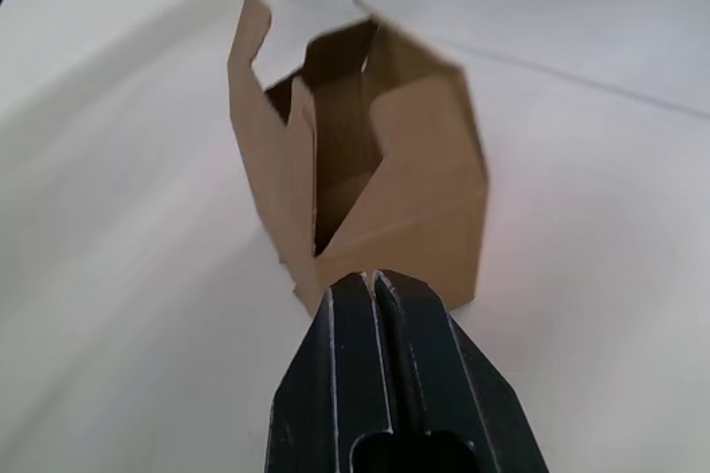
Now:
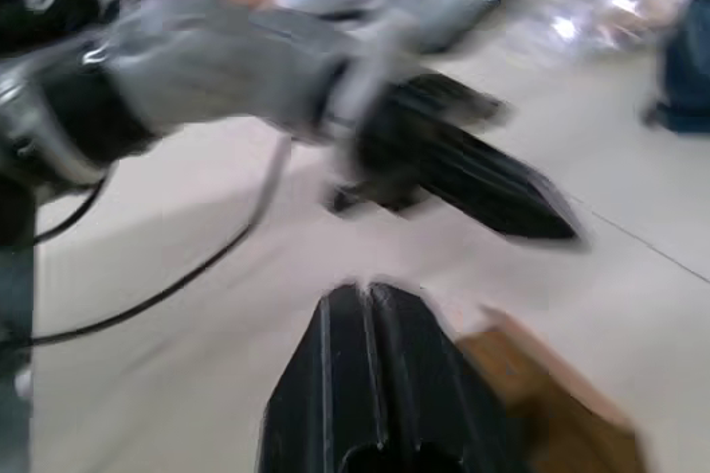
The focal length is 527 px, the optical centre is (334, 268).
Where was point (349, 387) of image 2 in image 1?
on the gripper
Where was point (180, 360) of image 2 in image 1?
[45, 265]
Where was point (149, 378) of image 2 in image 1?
[16, 290]
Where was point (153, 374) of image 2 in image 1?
[19, 285]
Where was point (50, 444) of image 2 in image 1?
out of view
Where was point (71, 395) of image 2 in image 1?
out of view
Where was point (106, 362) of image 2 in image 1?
out of view
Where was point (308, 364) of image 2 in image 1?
on the gripper
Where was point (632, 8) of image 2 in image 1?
out of view
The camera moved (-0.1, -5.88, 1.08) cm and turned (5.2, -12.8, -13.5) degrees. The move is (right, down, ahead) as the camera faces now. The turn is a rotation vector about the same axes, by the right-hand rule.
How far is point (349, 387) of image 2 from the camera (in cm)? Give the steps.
Same point in image 1: it moves with the camera, so can't triangulate
Estimated depth: about 6.6 cm
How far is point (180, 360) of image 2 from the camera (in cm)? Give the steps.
Same point in image 1: (45, 265)
Lens distortion: small
With the camera's turn undone = (45, 265) rotated by (-5.2, 12.8, 13.5) degrees = (185, 262)
Shift in y = 262 - 360 = -98 px
Pixels from centre = 262 - 268 = -6 px
Depth = (focal length * move down - pixels from centre * move ahead) / shift = (527 * (-5.88) - (-6) * 1.08) / (-98) = (-3098.76 - (-6.48)) / (-98) = -3092.28 / (-98) = 31.6 cm
